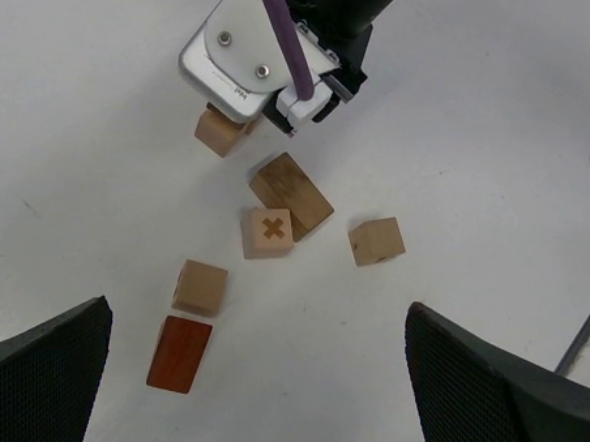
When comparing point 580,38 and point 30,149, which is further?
point 580,38

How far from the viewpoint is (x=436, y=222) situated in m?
0.458

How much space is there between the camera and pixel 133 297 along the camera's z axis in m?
0.348

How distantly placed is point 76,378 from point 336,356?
0.938ft

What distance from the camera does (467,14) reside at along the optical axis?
0.558m

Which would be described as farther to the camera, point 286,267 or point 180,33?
point 180,33

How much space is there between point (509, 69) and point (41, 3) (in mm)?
453

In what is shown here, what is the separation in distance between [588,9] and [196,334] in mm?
613

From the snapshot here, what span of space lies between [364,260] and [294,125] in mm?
206

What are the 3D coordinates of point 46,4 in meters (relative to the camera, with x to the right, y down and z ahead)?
(-0.193, -0.168, 0.396)

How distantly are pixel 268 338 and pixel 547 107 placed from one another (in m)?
0.398

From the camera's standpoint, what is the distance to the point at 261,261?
1.278ft

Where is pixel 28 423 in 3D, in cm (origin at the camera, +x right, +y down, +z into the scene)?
(-5.3, 4.0, 9.6)

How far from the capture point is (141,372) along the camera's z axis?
0.334 metres

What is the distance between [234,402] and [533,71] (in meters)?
0.469

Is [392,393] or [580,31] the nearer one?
[392,393]

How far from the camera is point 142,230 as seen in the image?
0.366m

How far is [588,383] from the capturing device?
1.493 feet

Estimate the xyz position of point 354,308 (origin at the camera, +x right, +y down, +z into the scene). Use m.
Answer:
(0.047, 0.070, 0.404)

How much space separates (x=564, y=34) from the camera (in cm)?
60.6

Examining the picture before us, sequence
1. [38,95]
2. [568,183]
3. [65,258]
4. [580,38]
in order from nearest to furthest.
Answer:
1. [65,258]
2. [38,95]
3. [568,183]
4. [580,38]

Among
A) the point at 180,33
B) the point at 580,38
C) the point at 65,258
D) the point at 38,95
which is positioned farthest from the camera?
the point at 580,38

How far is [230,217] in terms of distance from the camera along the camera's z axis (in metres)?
0.392
